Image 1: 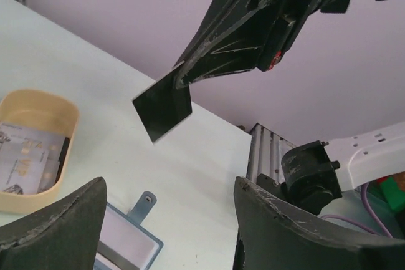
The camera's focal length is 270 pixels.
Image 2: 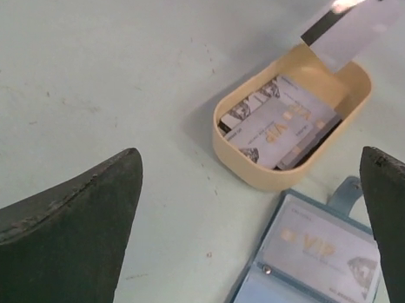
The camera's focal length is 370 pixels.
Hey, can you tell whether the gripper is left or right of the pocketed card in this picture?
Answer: left
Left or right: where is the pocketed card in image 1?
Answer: left
